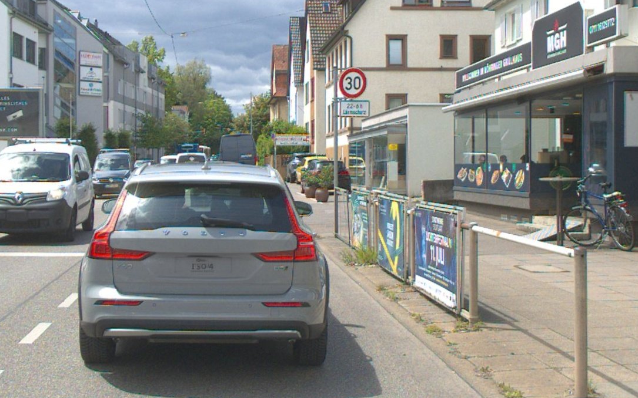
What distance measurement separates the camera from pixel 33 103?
52974 millimetres

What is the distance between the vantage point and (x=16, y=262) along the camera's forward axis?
1395cm

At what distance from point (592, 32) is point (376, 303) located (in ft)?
28.9

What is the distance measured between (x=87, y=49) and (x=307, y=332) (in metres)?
68.0

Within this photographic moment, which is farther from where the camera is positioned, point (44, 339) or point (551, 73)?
point (551, 73)

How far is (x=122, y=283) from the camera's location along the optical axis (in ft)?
20.3

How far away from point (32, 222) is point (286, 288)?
39.1ft

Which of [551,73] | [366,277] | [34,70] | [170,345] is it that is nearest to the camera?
[170,345]

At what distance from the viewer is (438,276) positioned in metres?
10.1

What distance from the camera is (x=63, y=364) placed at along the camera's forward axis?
709cm

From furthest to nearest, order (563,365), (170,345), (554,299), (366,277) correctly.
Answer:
(366,277) > (554,299) > (563,365) > (170,345)

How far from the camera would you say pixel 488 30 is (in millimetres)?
48721

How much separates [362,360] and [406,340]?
1034 millimetres

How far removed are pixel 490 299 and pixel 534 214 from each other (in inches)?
415

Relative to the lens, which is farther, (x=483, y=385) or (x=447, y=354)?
(x=447, y=354)

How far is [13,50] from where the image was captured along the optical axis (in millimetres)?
60019

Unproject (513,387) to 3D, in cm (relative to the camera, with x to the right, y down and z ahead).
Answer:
(126, 117, 631)

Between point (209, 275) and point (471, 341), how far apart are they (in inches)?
109

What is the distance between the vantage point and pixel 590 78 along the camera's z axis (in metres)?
17.1

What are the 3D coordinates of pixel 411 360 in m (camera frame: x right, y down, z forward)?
(0.72, 1.21, 7.57)

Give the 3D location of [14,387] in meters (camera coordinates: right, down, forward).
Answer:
(-2.00, 1.18, 6.16)

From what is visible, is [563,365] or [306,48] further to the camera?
[306,48]

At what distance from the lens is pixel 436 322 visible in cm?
900
